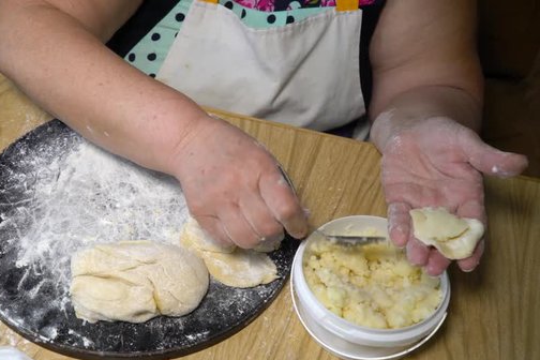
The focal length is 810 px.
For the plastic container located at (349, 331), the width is 6.6 inches.
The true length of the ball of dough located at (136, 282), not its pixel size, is 6.3 inches.
